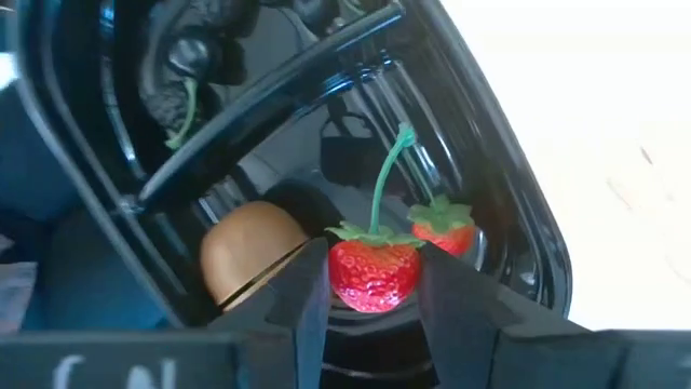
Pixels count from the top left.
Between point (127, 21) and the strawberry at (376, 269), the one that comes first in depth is the strawberry at (376, 269).
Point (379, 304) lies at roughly 96 millimeters from the camera.
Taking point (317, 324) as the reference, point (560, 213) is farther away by 72 millimeters.
